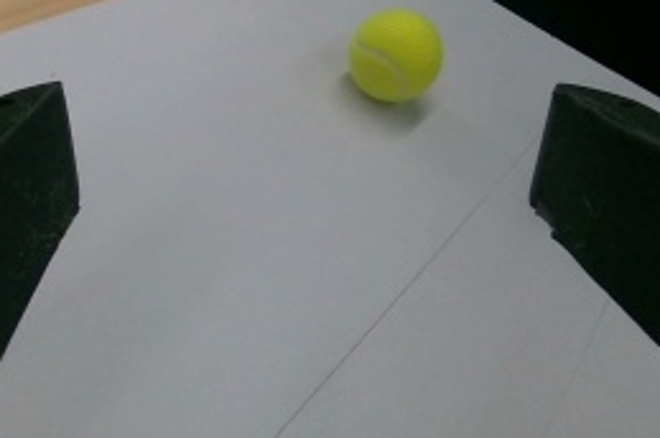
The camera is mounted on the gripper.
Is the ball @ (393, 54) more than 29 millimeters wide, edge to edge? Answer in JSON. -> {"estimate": true}
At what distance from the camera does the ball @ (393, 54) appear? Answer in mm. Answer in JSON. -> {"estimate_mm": 372}
